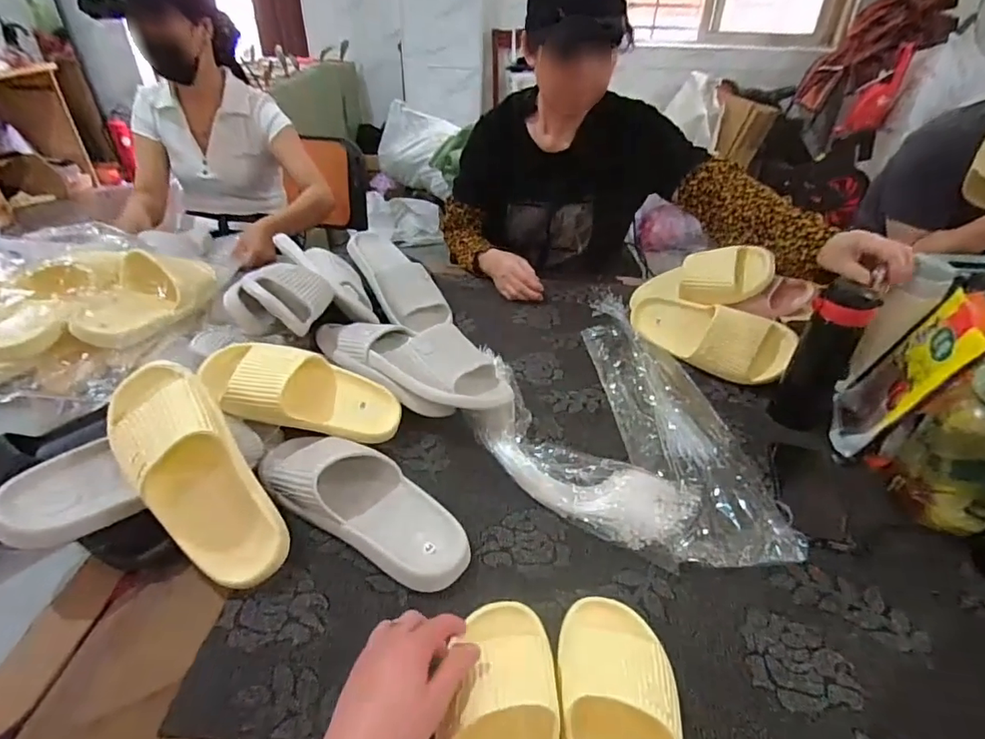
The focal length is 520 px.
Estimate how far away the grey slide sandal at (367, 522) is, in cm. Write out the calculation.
Edge pixels: (278, 445), (466, 569)
True size ≈ 25.2 cm
Size in pixels = √((466 − 278)² + (569 − 445)²) = 225 px
Distance = focal length × true size ÷ size in pixels = 520 × 25.2 ÷ 225 = 58.2 cm
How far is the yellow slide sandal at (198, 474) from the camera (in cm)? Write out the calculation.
Edge pixels: (128, 376), (264, 580)
True size ≈ 24.6 cm
Size in pixels = √((264 − 128)² + (580 − 376)²) = 245 px
Distance = focal length × true size ÷ size in pixels = 520 × 24.6 ÷ 245 = 52.2 cm
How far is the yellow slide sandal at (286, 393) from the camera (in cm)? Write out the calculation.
Edge pixels: (198, 369), (401, 409)
True size ≈ 26.0 cm
Size in pixels = √((401 − 198)² + (409 − 369)²) = 207 px
Distance = focal length × true size ÷ size in pixels = 520 × 26.0 ÷ 207 = 65.3 cm
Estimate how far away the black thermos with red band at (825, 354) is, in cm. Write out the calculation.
Edge pixels: (858, 283), (788, 428)
True size ≈ 22.1 cm
Size in pixels = √((858 − 788)² + (428 − 283)²) = 161 px
Distance = focal length × true size ÷ size in pixels = 520 × 22.1 ÷ 161 = 71.4 cm
